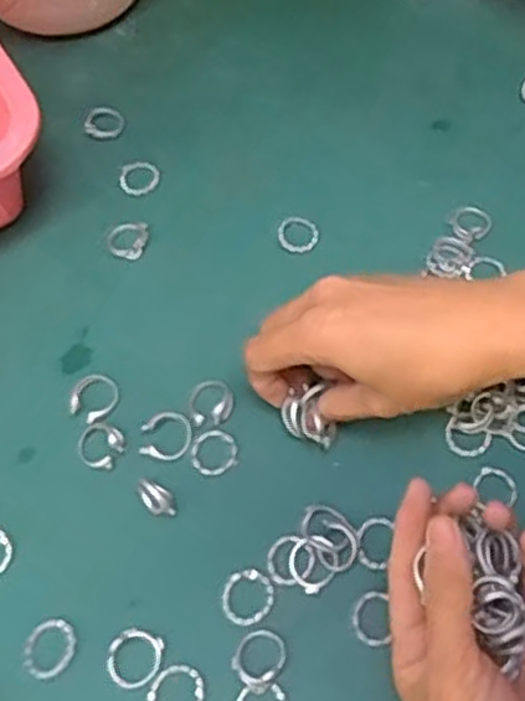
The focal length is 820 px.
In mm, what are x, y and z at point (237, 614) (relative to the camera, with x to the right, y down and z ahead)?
(-9, 113, 382)

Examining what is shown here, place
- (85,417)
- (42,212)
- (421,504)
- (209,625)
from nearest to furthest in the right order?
(421,504) → (209,625) → (85,417) → (42,212)

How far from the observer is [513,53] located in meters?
0.495

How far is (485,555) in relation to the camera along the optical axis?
1.078 ft

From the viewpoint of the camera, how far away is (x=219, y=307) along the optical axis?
44.8 centimetres

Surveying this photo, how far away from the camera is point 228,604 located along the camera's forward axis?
38.4cm

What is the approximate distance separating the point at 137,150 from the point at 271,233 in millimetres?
101

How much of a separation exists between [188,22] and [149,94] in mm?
68

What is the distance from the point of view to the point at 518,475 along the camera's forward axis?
0.389m

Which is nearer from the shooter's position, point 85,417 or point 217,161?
point 85,417

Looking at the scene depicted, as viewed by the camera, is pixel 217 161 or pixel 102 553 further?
pixel 217 161

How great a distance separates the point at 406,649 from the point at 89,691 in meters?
0.134

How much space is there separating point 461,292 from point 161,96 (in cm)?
26.4

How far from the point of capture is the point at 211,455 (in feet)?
1.354

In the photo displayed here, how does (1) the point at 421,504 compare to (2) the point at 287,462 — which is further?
(2) the point at 287,462

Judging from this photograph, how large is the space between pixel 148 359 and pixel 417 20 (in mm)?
281

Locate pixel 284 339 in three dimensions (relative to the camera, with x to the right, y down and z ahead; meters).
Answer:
(0.010, -0.005, 0.357)

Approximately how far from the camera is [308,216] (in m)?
0.466

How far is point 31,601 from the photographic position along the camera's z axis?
0.394m

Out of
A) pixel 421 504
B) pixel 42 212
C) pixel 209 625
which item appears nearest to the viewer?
pixel 421 504

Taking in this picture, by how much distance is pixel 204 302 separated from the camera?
45.1 centimetres

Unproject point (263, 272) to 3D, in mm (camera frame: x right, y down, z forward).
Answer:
(1, -43, 454)

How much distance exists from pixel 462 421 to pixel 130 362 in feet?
0.557
